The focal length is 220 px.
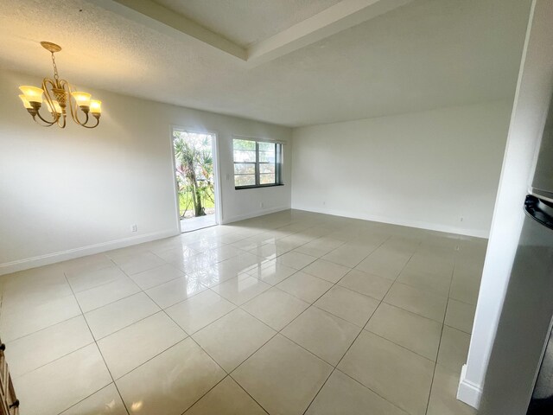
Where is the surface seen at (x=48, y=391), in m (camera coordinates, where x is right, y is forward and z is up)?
(-1.37, 1.32, -1.11)

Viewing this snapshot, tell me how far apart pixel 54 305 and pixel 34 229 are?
144cm

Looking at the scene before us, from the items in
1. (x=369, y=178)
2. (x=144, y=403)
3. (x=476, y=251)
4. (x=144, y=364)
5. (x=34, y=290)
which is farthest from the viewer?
(x=369, y=178)

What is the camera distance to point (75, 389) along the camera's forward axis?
1.33m

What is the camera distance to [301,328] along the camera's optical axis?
6.01ft

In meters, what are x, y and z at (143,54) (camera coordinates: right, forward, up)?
(-1.29, 2.12, 1.47)

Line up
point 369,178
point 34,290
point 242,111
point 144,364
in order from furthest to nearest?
1. point 369,178
2. point 242,111
3. point 34,290
4. point 144,364

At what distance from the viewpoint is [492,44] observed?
196 cm

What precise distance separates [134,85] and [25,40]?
112 cm

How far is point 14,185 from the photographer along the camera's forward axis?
8.88ft

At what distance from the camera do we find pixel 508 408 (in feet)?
2.45

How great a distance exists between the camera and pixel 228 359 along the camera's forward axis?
5.04 ft

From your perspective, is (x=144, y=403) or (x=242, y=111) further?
(x=242, y=111)

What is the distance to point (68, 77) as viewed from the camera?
8.91ft

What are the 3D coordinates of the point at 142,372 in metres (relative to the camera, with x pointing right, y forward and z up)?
(-0.88, 1.44, -1.08)

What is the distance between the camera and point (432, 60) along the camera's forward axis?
7.48ft

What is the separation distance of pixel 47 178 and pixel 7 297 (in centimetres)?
150

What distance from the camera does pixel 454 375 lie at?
1.42 meters

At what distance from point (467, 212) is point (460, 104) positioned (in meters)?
1.96

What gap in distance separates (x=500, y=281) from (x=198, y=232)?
436 cm

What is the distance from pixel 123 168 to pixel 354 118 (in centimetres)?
477

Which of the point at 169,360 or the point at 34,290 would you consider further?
the point at 34,290

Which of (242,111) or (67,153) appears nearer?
(67,153)
